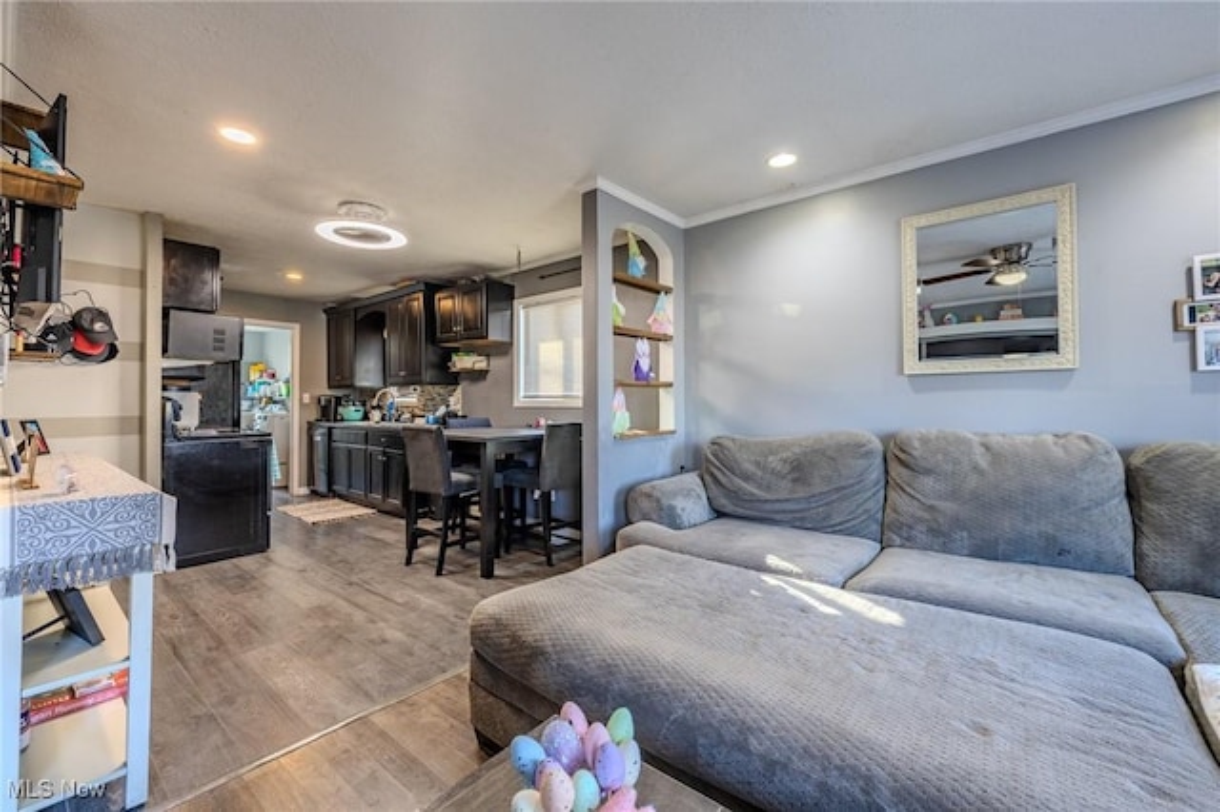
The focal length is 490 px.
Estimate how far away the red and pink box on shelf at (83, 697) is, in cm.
157.4
